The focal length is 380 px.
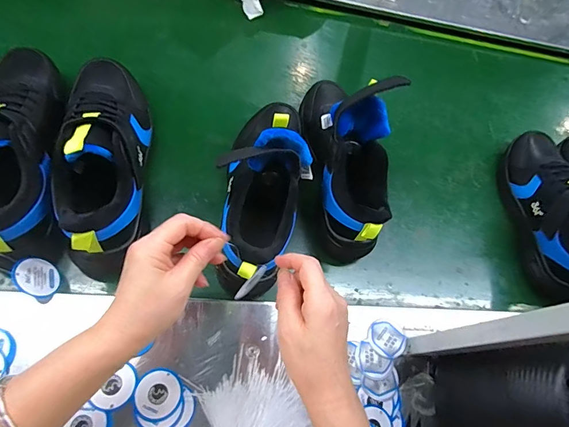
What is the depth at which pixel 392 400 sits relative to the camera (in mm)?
447

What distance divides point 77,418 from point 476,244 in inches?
22.59

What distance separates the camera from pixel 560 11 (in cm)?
86.0

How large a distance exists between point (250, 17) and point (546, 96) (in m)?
0.62

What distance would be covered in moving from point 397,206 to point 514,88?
408 mm

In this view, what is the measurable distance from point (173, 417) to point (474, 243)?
0.49 meters

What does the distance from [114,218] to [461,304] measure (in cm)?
47.6

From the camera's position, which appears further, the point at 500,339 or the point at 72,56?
the point at 72,56

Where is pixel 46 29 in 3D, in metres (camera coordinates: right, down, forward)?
(-0.351, -0.271, 0.563)

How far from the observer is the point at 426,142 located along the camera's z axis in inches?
25.72

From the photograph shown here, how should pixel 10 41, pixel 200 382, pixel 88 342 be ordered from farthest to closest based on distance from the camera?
pixel 10 41 → pixel 200 382 → pixel 88 342

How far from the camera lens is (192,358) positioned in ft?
1.39

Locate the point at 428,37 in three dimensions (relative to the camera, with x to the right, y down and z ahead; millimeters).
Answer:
(288, -351, 763)

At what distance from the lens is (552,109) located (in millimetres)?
779

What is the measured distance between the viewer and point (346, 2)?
727mm

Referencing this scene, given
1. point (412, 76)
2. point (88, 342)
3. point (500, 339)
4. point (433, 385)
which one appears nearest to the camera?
point (88, 342)

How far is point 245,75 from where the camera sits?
0.64m

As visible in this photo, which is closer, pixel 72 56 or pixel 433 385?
pixel 433 385

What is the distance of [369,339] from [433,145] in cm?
35.9

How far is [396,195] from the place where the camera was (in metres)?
0.60

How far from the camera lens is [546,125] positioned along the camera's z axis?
0.75 m

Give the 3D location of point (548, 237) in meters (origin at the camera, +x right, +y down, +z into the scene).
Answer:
(0.385, 0.036, 0.556)

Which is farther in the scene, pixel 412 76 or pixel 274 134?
pixel 412 76
